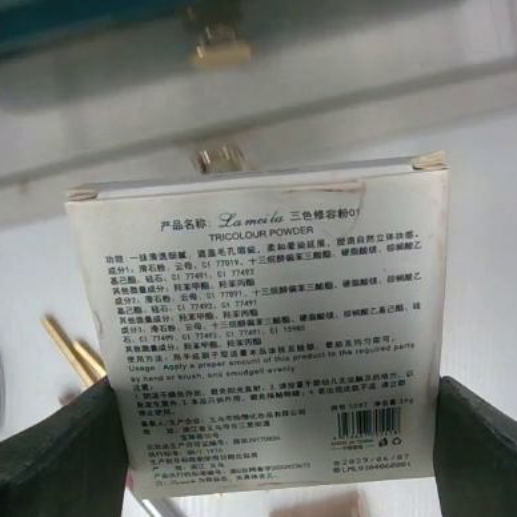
Q1. How far is the white printed packet at (261,345) from me, looking through this camera? Measure in inches. Number only.
A1. 5.0

Q2. How wide do my fingers need to spread to hold the white printed packet at (261,345)? Measure in inches. Number only.
A2. 2.9

